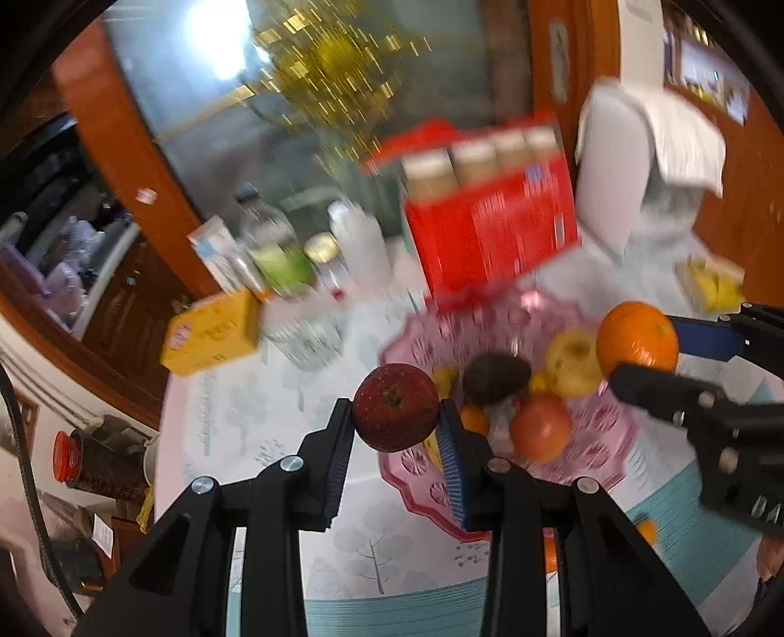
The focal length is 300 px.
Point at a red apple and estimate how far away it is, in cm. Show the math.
Pixel: (396, 403)
Opposite edges: (395, 363), (395, 451)
Apparent size = 451 - 363 = 88 px
Physical size: about 3.3 cm
Distance = focal length * physical size / apparent size = 300 * 3.3 / 88 = 11.2 cm
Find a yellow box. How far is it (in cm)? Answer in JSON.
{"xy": [216, 332], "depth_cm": 40.8}
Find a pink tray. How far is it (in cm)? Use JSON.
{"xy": [521, 321], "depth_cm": 33.4}
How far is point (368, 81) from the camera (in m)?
0.313
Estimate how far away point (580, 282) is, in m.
0.392
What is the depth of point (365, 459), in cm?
31.5
